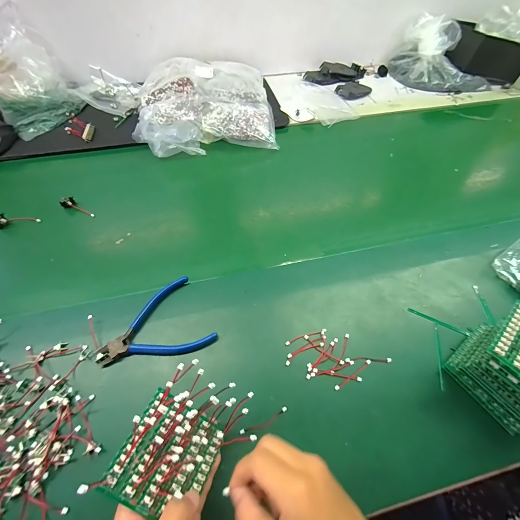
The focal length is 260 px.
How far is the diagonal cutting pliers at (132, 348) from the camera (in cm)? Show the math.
Opposite edges: (95, 361), (218, 335)
Actual size parallel to the image plane ≈ 16.5 cm
Apparent size = sqrt((218 - 95)^2 + (361 - 335)^2) = 126 px
Depth = focal length * actual size / apparent size = 260 * 16.5 / 126 = 34.0 cm
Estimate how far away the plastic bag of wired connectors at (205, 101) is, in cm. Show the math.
Opposite edges: (133, 133), (275, 133)
Actual size parallel to the image plane ≈ 33.4 cm
Apparent size = 275 - 133 = 142 px
Depth = focal length * actual size / apparent size = 260 * 33.4 / 142 = 61.2 cm
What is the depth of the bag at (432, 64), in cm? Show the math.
Opposite edges: (393, 78), (485, 79)
Actual size parallel to the image plane ≈ 26.3 cm
Apparent size = sqrt((485 - 393)^2 + (79 - 78)^2) = 92 px
Depth = focal length * actual size / apparent size = 260 * 26.3 / 92 = 74.3 cm
